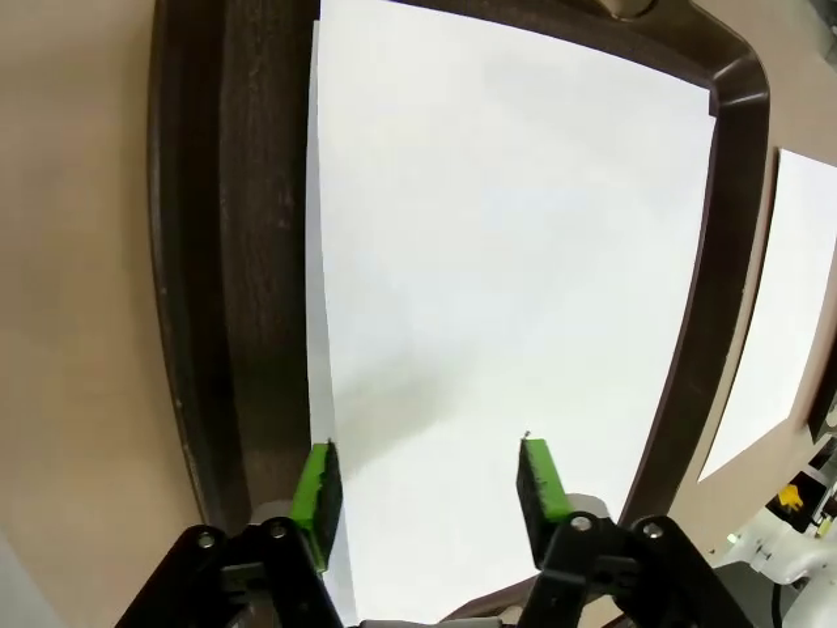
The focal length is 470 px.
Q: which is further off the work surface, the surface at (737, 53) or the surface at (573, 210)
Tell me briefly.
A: The one that's higher is the surface at (737, 53).
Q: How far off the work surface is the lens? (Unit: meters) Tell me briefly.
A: The lens's height over the work surface is 0.155 m.
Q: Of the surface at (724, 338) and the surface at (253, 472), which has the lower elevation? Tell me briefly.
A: Of the surface at (724, 338) and the surface at (253, 472), the surface at (253, 472) is lower.
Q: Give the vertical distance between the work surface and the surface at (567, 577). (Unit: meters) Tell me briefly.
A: Measured up from the work surface, the surface at (567, 577) is at 0.116 m.
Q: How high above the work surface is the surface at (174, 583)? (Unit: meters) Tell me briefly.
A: The surface at (174, 583) is 0.089 m above the work surface.
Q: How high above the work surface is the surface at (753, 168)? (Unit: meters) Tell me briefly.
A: Measured up from the work surface, the surface at (753, 168) is at 0.024 m.
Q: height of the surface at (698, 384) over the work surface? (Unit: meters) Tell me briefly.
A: Relative to the work surface, the height of the surface at (698, 384) is 0.018 m.
